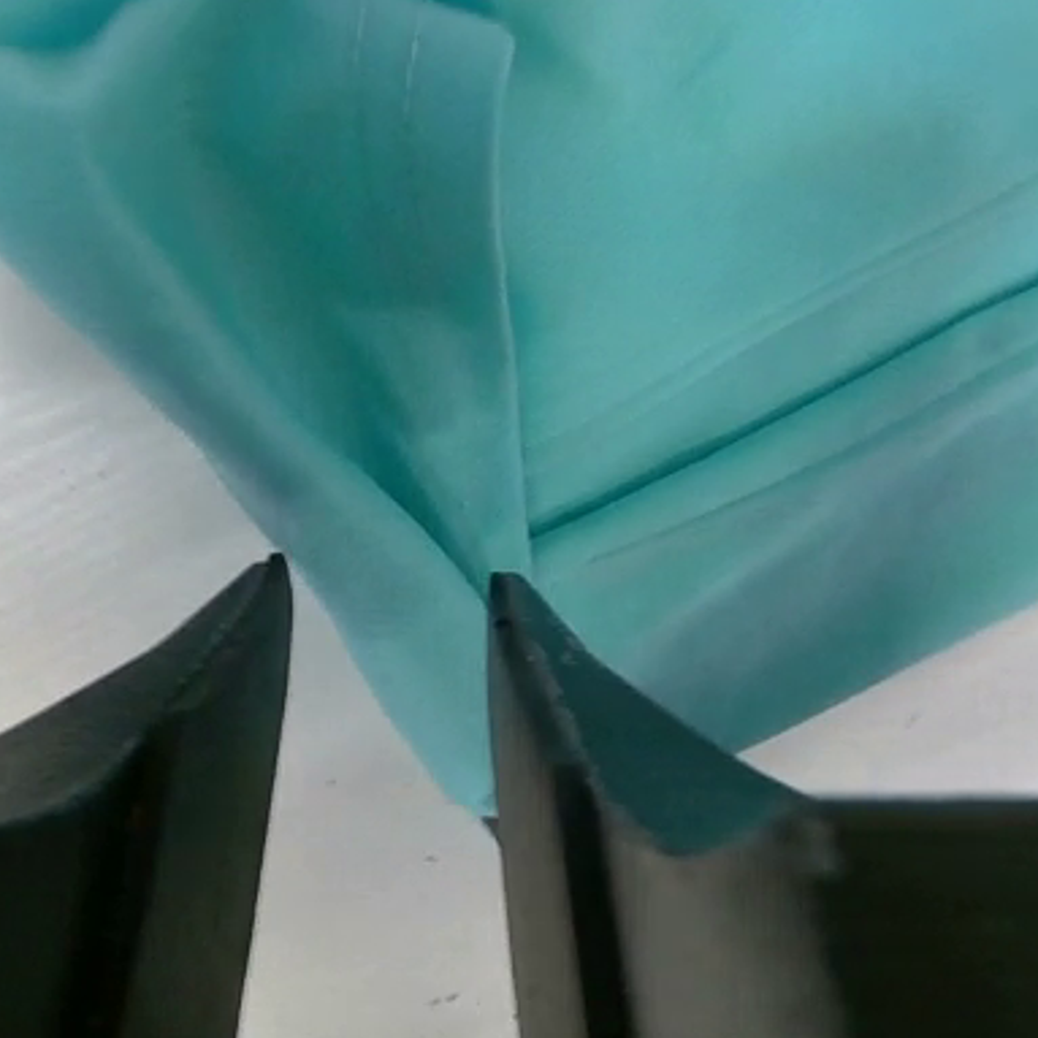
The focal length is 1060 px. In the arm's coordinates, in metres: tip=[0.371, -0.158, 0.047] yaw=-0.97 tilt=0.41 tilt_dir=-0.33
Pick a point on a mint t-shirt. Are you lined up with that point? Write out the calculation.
Mint t-shirt: at (814, 134)
Going straight down, the gripper lands at: (337, 475)
Offset right in the picture ≈ 0.082 m
Offset up in the picture ≈ 0.045 m
Picture right, in the arm's axes = (cos(yaw), sin(yaw)) = (cos(-0.97), sin(-0.97)) = (0.565, -0.825)
Picture up, in the arm's axes = (-sin(yaw), cos(yaw)) = (0.825, 0.565)
Move = offset right × picture right + offset up × picture up = 0.082 × (0.565, -0.825) + 0.045 × (0.825, 0.565) = (0.083, -0.042) m
Target = tip + move = (0.371, -0.158) + (0.083, -0.042) = (0.454, -0.200) m
Distance to move = √(0.083² + (-0.042)²) = 0.093 m
Lined up (within 0.02 m)? 0.093 ≥ 0.02, so no
